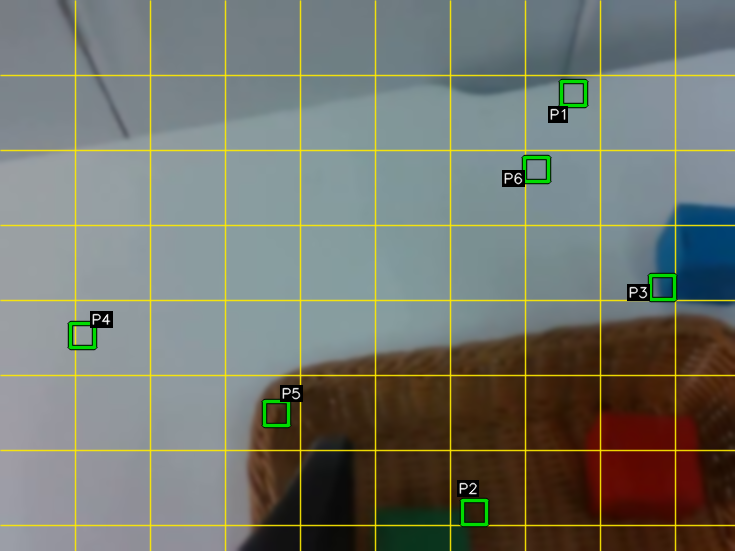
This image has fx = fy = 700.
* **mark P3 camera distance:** 49.8 cm
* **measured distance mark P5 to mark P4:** 18.7 cm
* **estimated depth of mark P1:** 61.3 cm
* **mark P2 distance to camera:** 41.9 cm
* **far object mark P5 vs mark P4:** mark P4
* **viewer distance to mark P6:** 56.9 cm
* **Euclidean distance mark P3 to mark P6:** 13.9 cm
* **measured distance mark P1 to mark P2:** 37.6 cm
